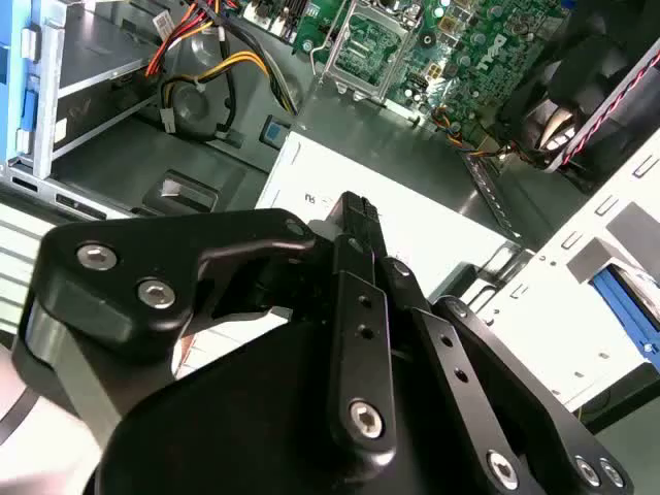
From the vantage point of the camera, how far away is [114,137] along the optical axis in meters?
0.30

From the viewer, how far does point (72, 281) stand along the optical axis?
66mm

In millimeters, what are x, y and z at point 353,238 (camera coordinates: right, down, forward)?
(8, -2, 132)

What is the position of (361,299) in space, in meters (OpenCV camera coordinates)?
(0.008, 0.013, 0.095)

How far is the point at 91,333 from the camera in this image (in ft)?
0.22

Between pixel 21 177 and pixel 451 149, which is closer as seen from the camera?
pixel 21 177

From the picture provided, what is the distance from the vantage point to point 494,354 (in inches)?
4.07

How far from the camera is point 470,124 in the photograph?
32.5 centimetres

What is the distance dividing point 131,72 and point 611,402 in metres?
2.13

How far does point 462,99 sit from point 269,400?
1.000 ft

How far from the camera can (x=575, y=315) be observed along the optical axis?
45.0 centimetres

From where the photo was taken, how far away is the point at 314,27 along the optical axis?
293 mm

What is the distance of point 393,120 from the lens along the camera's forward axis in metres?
0.31

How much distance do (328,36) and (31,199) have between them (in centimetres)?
21.2

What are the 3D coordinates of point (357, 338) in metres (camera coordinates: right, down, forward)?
(0.006, 0.018, 0.080)

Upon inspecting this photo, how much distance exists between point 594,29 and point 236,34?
0.739 feet

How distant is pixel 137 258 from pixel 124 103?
248 millimetres

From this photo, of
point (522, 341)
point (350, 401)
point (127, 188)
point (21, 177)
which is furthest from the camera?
point (522, 341)

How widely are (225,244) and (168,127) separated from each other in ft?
0.93

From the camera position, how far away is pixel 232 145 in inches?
14.04

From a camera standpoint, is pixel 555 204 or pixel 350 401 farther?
pixel 555 204

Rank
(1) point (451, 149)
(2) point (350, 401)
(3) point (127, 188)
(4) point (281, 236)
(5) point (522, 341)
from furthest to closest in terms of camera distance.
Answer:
(5) point (522, 341)
(1) point (451, 149)
(3) point (127, 188)
(4) point (281, 236)
(2) point (350, 401)

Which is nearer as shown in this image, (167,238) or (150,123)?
(167,238)
